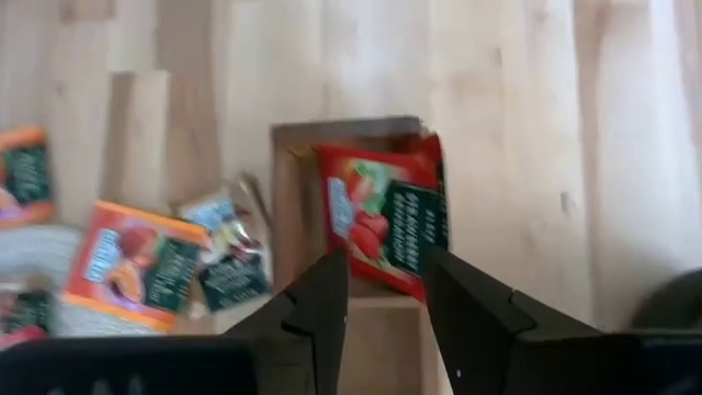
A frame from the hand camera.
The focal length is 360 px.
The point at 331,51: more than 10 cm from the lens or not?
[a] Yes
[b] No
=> [a]
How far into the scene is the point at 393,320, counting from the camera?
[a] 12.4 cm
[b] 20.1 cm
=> [b]
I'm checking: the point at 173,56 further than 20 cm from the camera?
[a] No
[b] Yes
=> [b]
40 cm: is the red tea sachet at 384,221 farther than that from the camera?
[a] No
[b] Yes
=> [a]
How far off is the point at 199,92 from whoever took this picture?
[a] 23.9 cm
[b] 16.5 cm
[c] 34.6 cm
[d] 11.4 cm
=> [a]
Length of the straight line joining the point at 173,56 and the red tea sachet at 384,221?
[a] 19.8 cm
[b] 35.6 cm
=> [a]
